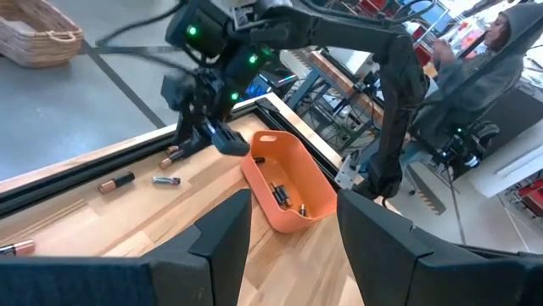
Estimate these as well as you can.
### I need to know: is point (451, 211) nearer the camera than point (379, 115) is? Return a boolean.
False

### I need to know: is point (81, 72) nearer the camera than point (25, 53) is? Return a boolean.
False

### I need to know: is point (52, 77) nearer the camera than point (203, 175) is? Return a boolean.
False

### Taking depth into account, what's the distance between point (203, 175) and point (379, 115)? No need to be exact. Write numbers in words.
Four feet.

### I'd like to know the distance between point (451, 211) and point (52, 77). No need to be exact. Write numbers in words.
Fourteen feet.

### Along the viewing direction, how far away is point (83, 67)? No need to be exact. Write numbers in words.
Six feet.

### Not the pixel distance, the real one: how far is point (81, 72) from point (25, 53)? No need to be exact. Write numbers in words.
One foot.

